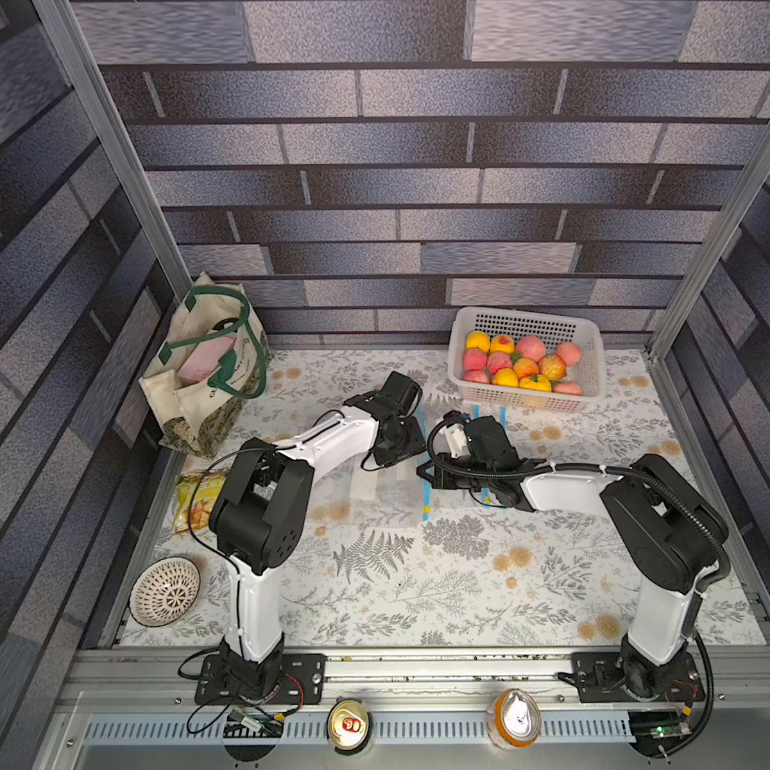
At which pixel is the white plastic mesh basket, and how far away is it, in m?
(500, 358), 1.127 m
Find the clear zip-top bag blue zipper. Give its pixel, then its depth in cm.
(400, 482), 97.7 cm
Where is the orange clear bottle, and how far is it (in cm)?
(514, 718), 62.4 cm
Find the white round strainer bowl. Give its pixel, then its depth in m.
(165, 590), 0.831 m
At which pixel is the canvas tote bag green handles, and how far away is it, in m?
(214, 364), 0.917 m
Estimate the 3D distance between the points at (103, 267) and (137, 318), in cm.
13.4
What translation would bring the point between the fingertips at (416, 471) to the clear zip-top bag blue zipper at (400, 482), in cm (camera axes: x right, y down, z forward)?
-3.2, 2.9, 4.4
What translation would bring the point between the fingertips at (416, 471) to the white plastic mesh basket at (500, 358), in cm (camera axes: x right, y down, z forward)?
20.7, -24.1, 19.5
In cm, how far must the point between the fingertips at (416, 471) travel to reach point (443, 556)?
16.8
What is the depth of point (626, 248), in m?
1.06
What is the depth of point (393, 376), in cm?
80.0
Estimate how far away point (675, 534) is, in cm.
50.8
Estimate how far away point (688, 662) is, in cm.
77.0
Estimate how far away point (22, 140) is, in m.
0.66
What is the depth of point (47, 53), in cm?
71.2
